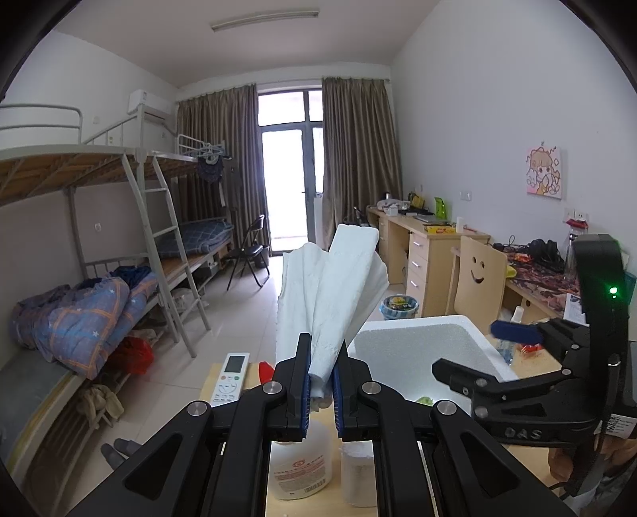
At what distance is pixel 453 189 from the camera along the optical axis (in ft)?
6.468

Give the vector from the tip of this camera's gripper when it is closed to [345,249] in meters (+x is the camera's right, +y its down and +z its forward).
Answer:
(0.016, -0.052, 0.023)

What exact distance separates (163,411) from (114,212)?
2.165 meters

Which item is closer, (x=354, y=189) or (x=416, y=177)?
(x=416, y=177)

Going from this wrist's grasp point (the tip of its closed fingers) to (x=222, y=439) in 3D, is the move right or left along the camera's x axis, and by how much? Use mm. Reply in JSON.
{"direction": "left", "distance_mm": 32}

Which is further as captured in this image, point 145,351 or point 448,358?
point 145,351

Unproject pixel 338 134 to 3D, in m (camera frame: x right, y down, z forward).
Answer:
(0.255, -2.020, 3.050)

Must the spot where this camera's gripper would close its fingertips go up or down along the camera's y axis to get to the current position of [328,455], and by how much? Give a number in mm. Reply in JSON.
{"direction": "down", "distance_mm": 136}

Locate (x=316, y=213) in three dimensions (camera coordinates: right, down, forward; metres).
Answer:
(-0.063, -0.959, 3.604)

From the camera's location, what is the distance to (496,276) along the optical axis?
804 millimetres

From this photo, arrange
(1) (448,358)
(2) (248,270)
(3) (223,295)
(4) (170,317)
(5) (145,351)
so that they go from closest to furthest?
(1) (448,358) < (5) (145,351) < (4) (170,317) < (3) (223,295) < (2) (248,270)

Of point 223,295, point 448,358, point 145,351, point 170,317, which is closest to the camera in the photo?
point 448,358

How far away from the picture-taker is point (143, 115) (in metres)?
1.098

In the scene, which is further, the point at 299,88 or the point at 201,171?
the point at 299,88

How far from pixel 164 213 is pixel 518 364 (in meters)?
3.859

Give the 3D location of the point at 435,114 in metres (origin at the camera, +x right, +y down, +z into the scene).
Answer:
(1.203, -1.709, 1.945)

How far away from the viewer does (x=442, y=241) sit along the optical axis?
4.977 ft

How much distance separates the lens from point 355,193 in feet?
10.976

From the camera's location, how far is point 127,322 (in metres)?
1.051

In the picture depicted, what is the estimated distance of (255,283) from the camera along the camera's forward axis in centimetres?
279.8

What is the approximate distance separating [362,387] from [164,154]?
85.66 inches

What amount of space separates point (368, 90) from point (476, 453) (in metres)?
4.007

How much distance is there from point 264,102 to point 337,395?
159.83 inches

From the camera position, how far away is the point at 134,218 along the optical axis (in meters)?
2.255

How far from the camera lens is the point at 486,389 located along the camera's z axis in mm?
109

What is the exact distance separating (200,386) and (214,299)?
4.270 feet

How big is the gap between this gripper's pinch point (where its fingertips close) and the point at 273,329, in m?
1.856
